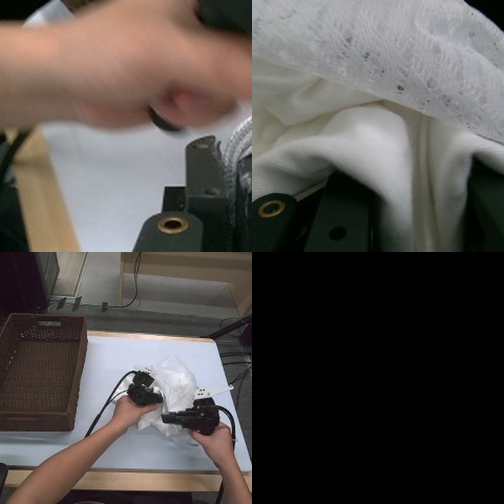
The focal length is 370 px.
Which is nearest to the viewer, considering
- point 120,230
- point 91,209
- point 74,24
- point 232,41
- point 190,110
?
point 232,41

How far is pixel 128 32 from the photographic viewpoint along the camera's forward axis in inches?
6.10

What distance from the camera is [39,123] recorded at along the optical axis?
224mm

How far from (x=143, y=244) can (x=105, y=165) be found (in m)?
0.238

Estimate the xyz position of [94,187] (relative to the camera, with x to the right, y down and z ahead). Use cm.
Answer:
(-2.3, 4.8, 29.3)

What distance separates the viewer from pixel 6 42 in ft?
0.660

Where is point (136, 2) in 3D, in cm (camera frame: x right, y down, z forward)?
(0.6, -5.2, 16.2)

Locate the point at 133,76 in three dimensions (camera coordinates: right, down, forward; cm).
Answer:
(0.4, -2.0, 15.4)

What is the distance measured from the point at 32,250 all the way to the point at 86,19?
8.45 inches

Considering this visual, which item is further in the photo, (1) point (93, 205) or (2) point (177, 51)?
(1) point (93, 205)

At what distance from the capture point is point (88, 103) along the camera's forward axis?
0.184 m

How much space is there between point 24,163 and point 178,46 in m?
0.291

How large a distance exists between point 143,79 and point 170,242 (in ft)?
0.316

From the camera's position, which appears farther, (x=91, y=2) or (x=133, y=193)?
(x=91, y=2)

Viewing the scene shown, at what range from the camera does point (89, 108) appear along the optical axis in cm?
18.7

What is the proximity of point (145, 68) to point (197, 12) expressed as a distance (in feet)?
0.097

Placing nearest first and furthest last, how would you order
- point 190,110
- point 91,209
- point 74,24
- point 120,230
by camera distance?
1. point 190,110
2. point 74,24
3. point 120,230
4. point 91,209

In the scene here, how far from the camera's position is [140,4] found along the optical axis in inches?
6.27

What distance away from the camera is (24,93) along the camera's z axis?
20.4cm

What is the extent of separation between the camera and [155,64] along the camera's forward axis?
146 millimetres

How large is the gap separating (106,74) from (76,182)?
16.6 cm

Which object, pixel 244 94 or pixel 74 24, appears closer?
pixel 244 94

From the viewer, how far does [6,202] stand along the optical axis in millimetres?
396
